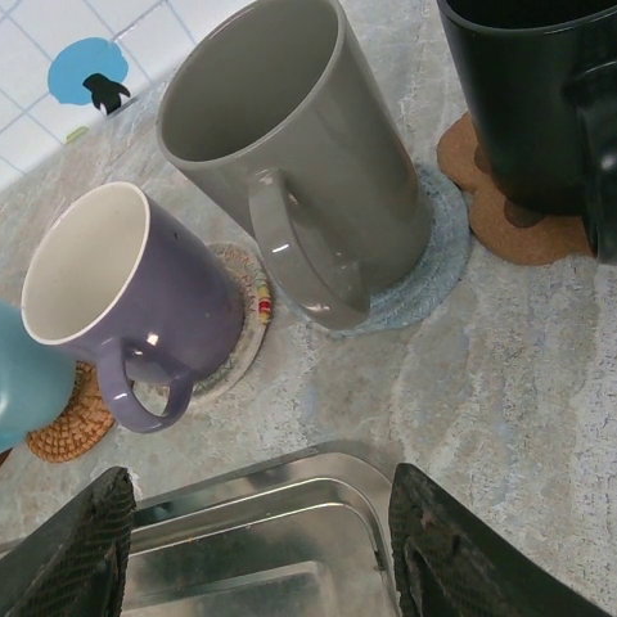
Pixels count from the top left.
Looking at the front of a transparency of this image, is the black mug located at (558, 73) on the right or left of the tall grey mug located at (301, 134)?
Right
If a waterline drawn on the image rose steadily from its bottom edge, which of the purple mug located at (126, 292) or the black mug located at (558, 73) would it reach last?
The black mug
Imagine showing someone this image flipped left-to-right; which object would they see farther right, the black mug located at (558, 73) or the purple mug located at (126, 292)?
The purple mug
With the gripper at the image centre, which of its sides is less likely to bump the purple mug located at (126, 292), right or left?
Right
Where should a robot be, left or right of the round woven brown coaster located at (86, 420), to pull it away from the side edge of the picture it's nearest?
Right
